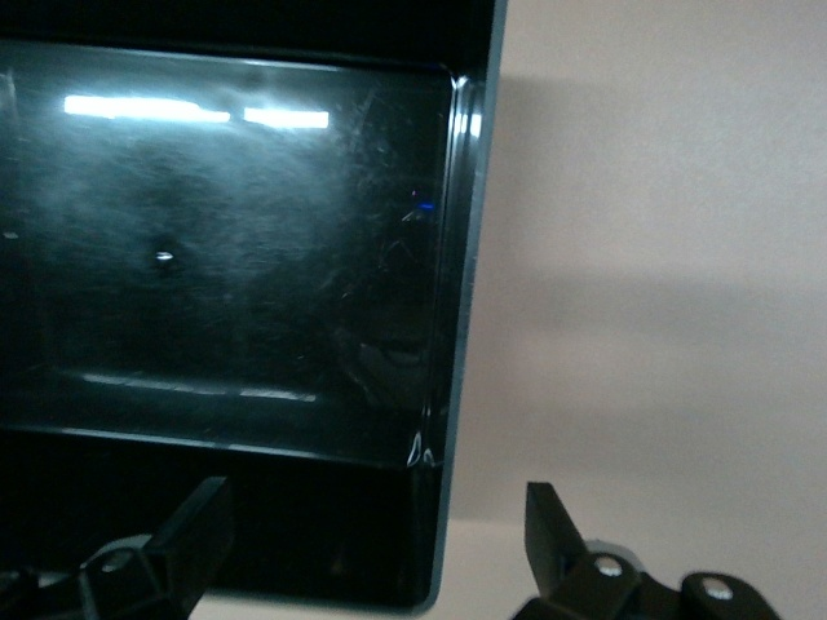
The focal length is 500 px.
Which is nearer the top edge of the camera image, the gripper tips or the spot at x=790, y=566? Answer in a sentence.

The gripper tips are closer to the top edge than the spot at x=790, y=566.

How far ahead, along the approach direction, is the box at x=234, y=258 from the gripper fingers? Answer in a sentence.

The box at x=234, y=258 lies ahead of the gripper tips, along the gripper axis, by 12.0 centimetres.

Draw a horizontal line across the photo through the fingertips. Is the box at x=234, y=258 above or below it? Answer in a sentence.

The box at x=234, y=258 appears above the fingertips in the photo.

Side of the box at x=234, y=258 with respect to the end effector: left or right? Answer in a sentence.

For alignment with the box at x=234, y=258, the direction of travel is left.

